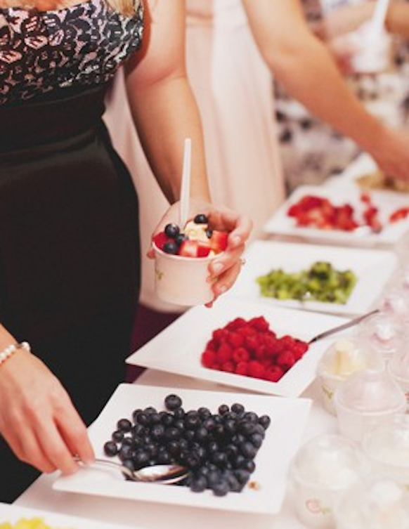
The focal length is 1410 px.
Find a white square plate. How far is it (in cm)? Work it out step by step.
Position in the image: (195, 399)
Edge pixels: (55, 481), (298, 445)
Span in pixels = sqrt((298 - 55)**2 + (481 - 445)**2) = 246 px
True span ~ 26.5 cm
Depth = focal length * true span / span in pixels = 1410 * 26.5 / 246 = 151.9 cm
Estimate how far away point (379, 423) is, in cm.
153.1
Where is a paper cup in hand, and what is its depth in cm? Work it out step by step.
Position in the image: (182, 278)
Edge pixels: (154, 262), (213, 296)
Span in pixels = sqrt((213 - 154)**2 + (296 - 262)**2) = 68 px
True span ~ 7.7 cm
Depth = focal length * true span / span in pixels = 1410 * 7.7 / 68 = 159.7 cm
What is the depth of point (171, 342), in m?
1.827
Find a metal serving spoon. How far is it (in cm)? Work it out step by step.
Position in the image: (146, 471)
Edge pixels: (74, 459), (185, 475)
Span in pixels = sqrt((185 - 74)**2 + (475 - 459)**2) = 112 px
True span ~ 11.9 cm
Depth = focal length * true span / span in pixels = 1410 * 11.9 / 112 = 149.8 cm
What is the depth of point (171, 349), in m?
1.806
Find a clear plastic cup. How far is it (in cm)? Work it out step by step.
Position in the image: (343, 367)
Edge pixels: (320, 394), (366, 344)
Span in pixels = sqrt((366 - 320)**2 + (394 - 344)**2) = 68 px
True span ~ 8.0 cm
Depth = focal length * true span / span in pixels = 1410 * 8.0 / 68 = 165.9 cm
